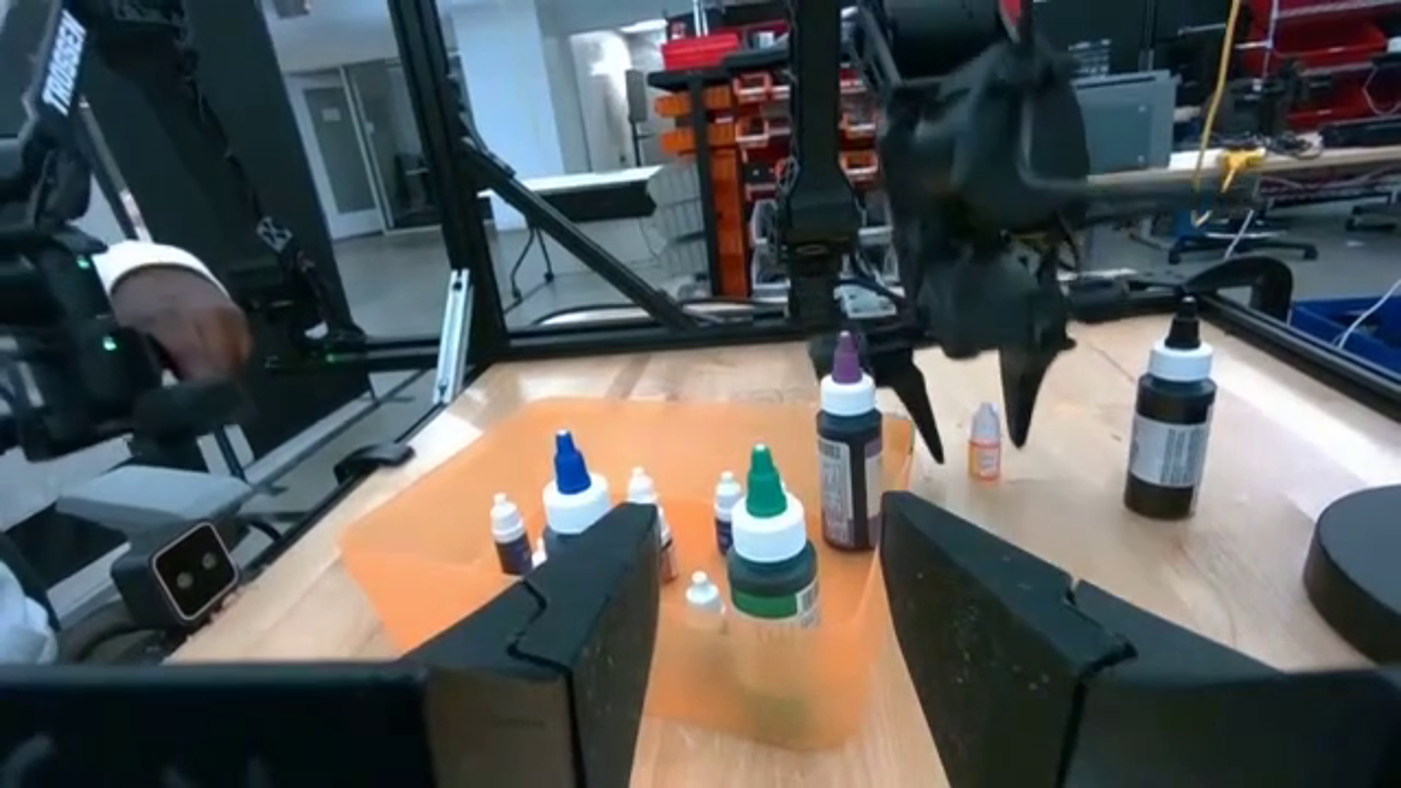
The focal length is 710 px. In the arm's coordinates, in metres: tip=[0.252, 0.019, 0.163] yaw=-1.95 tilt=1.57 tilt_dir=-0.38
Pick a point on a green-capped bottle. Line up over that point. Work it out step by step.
Green-capped bottle: at (765, 546)
Where the gripper would land: below the picture
Gap right in the picture ≈ 0.002 m
Gap up in the picture ≈ 0.128 m
Picture right, in the arm's axes = (cos(yaw), sin(yaw)) = (cos(-1.95), sin(-1.95)) = (-0.370, -0.929)
Picture up, in the arm's axes = (-sin(yaw), cos(yaw)) = (0.929, -0.370)
Move = gap right × picture right + gap up × picture up = 0.002 × (-0.370, -0.929) + 0.128 × (0.929, -0.370) = (0.118, -0.049) m
Goal = tip + move = (0.252, 0.019) + (0.118, -0.049) = (0.370, -0.030) m
Length of the move = √(0.118² + (-0.049)²) = 0.128 m
Lined up to begin with (within 0.02 m)? 0.128 ≥ 0.02, so no
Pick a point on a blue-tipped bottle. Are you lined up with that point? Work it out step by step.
Blue-tipped bottle: at (574, 491)
Where the gripper would land: below the picture
Gap right in the picture ≈ -0.074 m
Gap up in the picture ≈ 0.170 m
Picture right, in the arm's axes = (cos(yaw), sin(yaw)) = (cos(-1.95), sin(-1.95)) = (-0.370, -0.929)
Picture up, in the arm's axes = (-sin(yaw), cos(yaw)) = (0.929, -0.370)
Move = gap right × picture right + gap up × picture up = -0.074 × (-0.370, -0.929) + 0.170 × (0.929, -0.370) = (0.185, 0.006) m
Goal = tip + move = (0.252, 0.019) + (0.185, 0.006) = (0.437, 0.025) m
Length of the move = √(0.185² + 0.006²) = 0.185 m
Lined up (within 0.02 m)? 0.185 ≥ 0.02, so no
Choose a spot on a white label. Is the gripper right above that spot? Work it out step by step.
White label: at (1167, 434)
Where the gripper would land: below the picture
Gap right in the picture ≈ 0.223 m
Gap up in the picture ≈ 0.248 m
Picture right, in the arm's axes = (cos(yaw), sin(yaw)) = (cos(-1.95), sin(-1.95)) = (-0.370, -0.929)
Picture up, in the arm's axes = (-sin(yaw), cos(yaw)) = (0.929, -0.370)
Move = gap right × picture right + gap up × picture up = 0.223 × (-0.370, -0.929) + 0.248 × (0.929, -0.370) = (0.148, -0.299) m
Goal = tip + move = (0.252, 0.019) + (0.148, -0.299) = (0.400, -0.280) m
Length of the move = √(0.148² + (-0.299)²) = 0.334 m
Lined up (within 0.02 m)? 0.334 ≥ 0.02, so no
